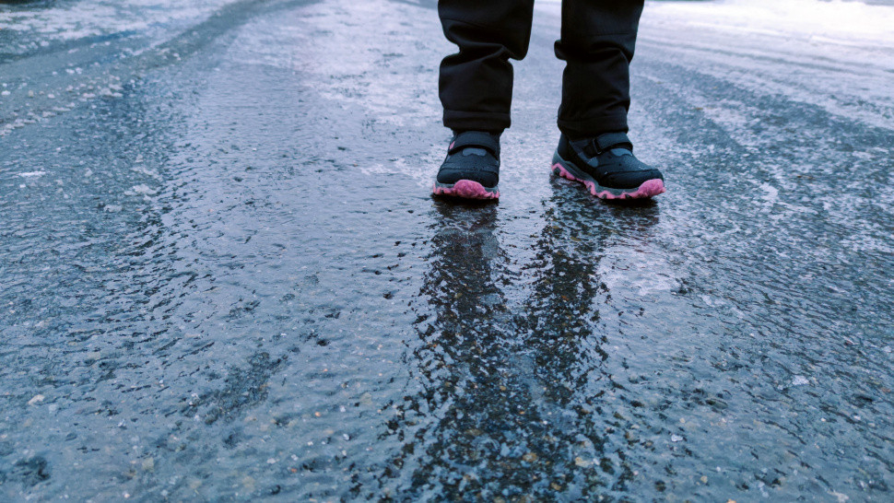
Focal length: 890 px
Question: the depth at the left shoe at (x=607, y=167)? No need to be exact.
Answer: 1.4 m

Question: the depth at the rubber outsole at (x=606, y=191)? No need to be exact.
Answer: 1.3 m

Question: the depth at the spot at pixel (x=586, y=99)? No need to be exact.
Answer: 1.4 m

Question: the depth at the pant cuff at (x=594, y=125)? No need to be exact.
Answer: 1.4 m

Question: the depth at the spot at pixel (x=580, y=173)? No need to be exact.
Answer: 1.4 m

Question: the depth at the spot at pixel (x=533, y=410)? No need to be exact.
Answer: 0.9 m

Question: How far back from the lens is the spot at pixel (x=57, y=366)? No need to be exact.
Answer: 0.9 m

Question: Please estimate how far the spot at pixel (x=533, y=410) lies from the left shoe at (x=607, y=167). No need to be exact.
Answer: 0.6 m

